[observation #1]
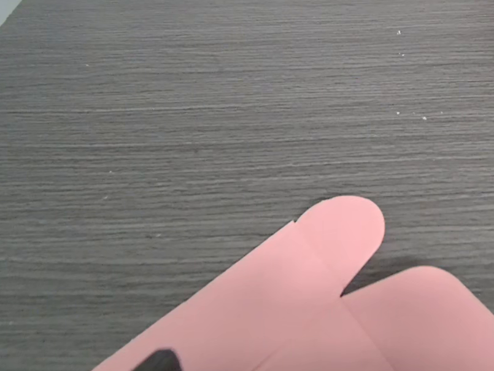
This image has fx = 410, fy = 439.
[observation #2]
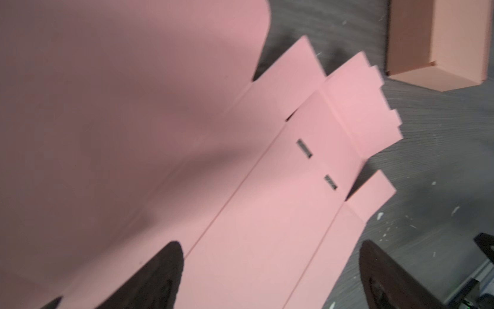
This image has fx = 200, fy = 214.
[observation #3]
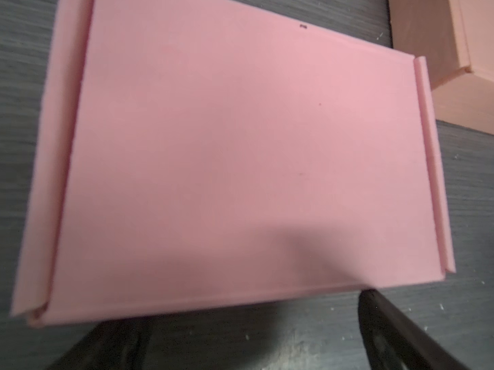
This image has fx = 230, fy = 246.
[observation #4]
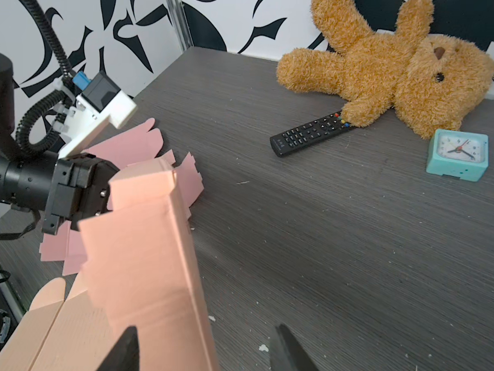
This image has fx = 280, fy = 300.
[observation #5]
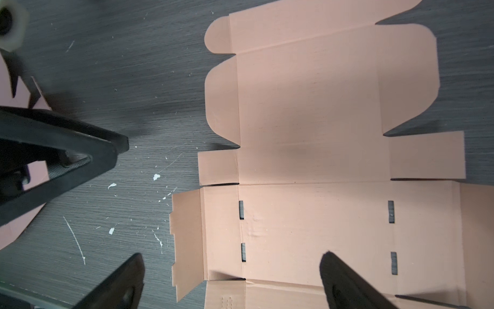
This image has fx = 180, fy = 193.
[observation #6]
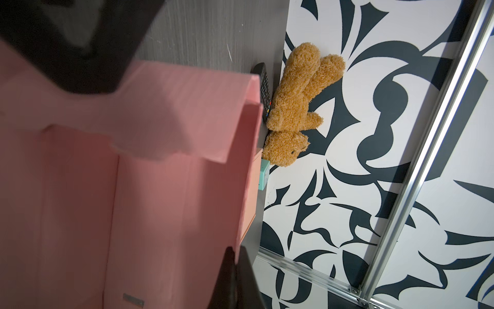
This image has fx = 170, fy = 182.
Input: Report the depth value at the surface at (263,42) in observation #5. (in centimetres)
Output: Roughly 20.5 cm from the viewpoint.
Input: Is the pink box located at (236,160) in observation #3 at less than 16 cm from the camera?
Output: yes
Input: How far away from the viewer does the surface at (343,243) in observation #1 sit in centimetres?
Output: 18.1 cm or so.
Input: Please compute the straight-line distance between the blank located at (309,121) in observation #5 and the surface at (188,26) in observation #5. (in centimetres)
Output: It comes to 18.3 cm.
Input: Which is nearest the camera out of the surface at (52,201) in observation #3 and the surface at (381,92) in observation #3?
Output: The nearer one is the surface at (52,201) in observation #3.
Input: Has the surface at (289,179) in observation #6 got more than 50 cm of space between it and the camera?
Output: yes
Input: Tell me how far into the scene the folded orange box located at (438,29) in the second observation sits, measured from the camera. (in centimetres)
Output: Looks like 15.3 cm.
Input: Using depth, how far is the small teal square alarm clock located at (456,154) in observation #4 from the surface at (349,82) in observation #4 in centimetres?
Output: Roughly 19.3 cm in a straight line.
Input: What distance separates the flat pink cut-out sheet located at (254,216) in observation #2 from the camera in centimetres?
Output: Estimated at 15.1 cm.
